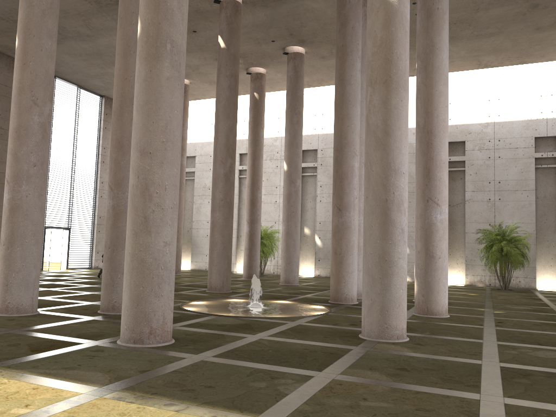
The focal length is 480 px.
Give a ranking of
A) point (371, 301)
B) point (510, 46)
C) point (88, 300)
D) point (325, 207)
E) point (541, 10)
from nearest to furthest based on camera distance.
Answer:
point (371, 301)
point (88, 300)
point (541, 10)
point (510, 46)
point (325, 207)

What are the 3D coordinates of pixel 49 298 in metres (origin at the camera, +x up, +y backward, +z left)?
(-2.43, -12.94, 6.13)

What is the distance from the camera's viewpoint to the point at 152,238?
7.44 meters

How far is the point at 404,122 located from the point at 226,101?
9.25m

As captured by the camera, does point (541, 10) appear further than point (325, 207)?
No

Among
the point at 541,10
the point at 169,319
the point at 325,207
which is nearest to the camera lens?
the point at 169,319

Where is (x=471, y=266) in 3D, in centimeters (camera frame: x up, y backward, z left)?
(-290, -2412, -970)

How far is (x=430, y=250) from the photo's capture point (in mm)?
11884

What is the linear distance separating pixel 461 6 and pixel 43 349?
1732 cm

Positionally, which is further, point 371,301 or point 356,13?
point 356,13

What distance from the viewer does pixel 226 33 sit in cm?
1697

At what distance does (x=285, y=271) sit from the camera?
2070 centimetres

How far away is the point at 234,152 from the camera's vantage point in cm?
1687

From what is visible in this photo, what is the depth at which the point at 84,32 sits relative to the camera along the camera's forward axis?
67.6 ft

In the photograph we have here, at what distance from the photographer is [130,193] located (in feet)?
25.1

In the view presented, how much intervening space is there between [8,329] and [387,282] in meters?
6.64

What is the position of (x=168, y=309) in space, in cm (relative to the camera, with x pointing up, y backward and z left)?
(-159, -755, 173)

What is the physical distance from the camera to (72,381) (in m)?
5.33

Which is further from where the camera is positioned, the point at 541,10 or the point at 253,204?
the point at 253,204

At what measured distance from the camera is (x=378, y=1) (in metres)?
8.94

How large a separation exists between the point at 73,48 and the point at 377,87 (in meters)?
18.5

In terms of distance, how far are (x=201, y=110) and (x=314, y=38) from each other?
1272cm

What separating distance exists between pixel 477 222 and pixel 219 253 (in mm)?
14366
